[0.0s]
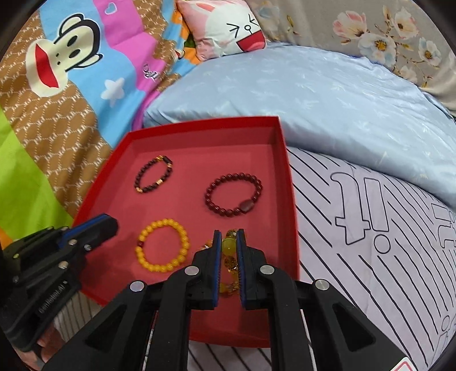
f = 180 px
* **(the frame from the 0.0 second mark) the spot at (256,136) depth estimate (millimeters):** 243
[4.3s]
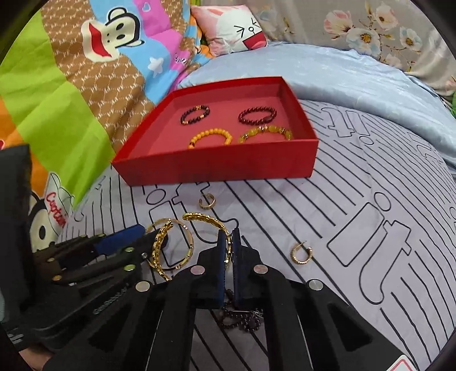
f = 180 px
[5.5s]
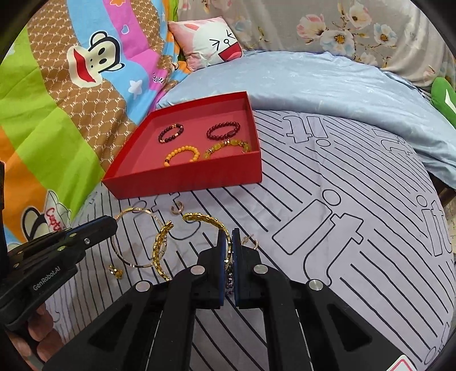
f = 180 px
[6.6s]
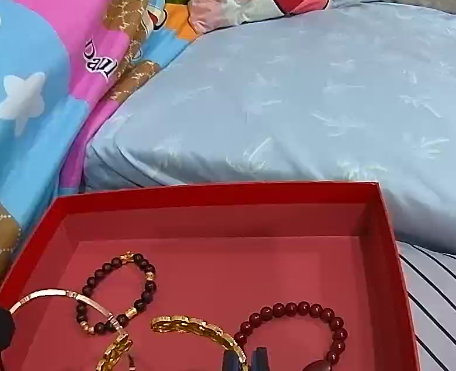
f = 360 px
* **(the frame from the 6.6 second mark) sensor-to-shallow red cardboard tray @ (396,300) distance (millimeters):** 159
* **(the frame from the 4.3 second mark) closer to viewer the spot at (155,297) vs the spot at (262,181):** spot at (155,297)
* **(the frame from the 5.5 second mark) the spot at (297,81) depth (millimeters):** 402
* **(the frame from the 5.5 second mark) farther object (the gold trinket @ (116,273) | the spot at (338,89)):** spot at (338,89)
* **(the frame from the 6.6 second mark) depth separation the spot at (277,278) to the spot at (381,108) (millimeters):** 106
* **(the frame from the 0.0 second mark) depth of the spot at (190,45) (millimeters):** 549
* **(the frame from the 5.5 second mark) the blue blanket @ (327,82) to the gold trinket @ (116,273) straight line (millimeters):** 636
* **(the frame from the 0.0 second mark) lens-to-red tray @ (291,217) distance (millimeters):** 132
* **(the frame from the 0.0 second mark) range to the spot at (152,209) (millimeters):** 207
